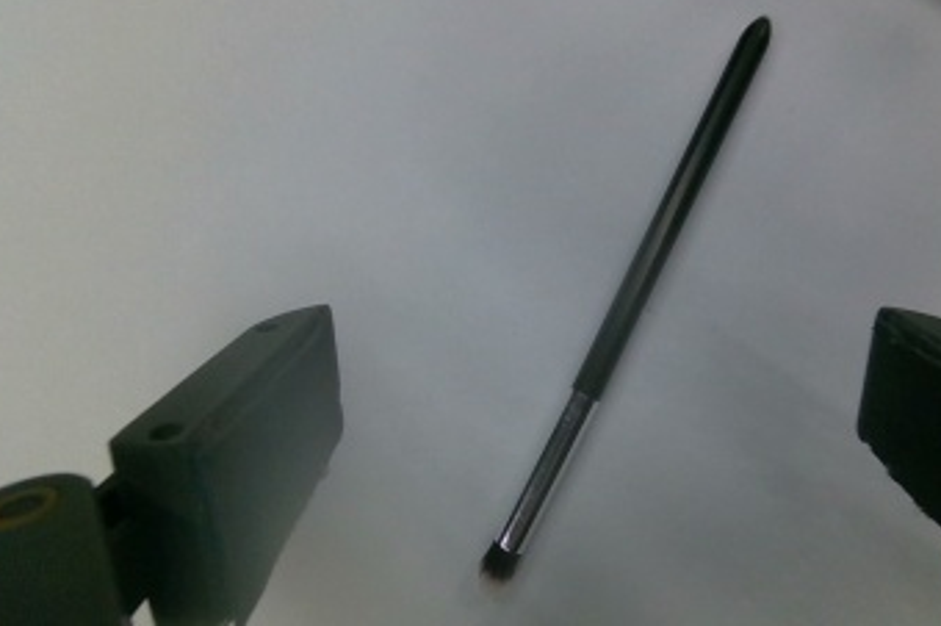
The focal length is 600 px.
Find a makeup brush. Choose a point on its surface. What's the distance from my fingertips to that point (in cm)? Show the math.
Where the fingertips would meet: at (591, 327), depth ≈ 11.2 cm
Makeup brush: at (499, 566), depth ≈ 14.7 cm
Forward = object depth - fingertip depth = 14.7 - 11.2 = 3.5 cm
Right of the fingertips ≈ -2.0 cm
Down from the fingertips ≈ 6.1 cm
Total distance = √(forward² + right² + down²) = √(3.5² + (-2.0)² + 6.1²) = 7.3 cm
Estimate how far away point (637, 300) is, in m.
0.15
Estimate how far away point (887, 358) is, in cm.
9.1
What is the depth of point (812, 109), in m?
0.15
